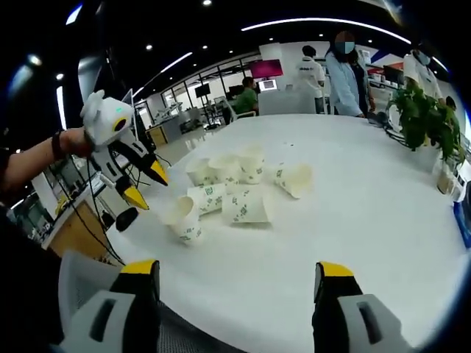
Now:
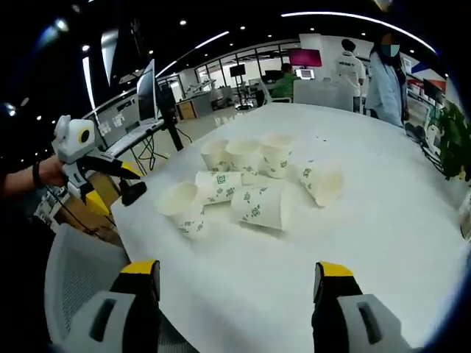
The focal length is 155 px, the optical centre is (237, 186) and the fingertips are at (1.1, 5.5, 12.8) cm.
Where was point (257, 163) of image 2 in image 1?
[237, 173]
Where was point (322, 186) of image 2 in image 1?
[295, 182]
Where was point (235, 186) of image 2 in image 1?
[222, 195]
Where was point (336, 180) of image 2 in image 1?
[306, 175]
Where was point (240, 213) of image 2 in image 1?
[231, 215]
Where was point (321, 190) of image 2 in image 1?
[295, 185]
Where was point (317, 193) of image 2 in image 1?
[291, 188]
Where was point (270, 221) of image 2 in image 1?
[257, 217]
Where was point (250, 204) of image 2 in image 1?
[238, 205]
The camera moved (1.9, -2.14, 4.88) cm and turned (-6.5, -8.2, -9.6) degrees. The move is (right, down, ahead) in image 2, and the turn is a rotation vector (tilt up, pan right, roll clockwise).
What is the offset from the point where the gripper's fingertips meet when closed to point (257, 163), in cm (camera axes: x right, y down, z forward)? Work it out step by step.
Same point in image 1: (237, 173)
Lens distortion: small
Without the rotation = (237, 173) rotated by (6.5, 8.2, 9.6) degrees = (263, 157)
Shift in x = 263 - 257 = 6 px, too small to triangulate
Estimated depth ≈ 31.9 cm
Right of the camera ≈ 4.3 cm
Down from the camera ≈ -4.9 cm
From the fingertips = (right, down, depth) - fingertips = (4.3, -4.9, 31.9) - (1.1, 5.5, 12.8) = (3.2, -10.4, 19.1) cm
Would the fingertips close on that exact spot? no
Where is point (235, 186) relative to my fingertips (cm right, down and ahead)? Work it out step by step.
Same point in image 1: (222, 195)
Lens distortion: too large to triangulate
Estimated depth ≈ 28.0 cm
Right of the camera ≈ -0.2 cm
Down from the camera ≈ -0.1 cm
From the fingertips = (right, down, depth) - fingertips = (-0.2, -0.1, 28.0) - (1.1, 5.5, 12.8) = (-1.3, -5.6, 15.2) cm
Would the fingertips close on that exact spot? no
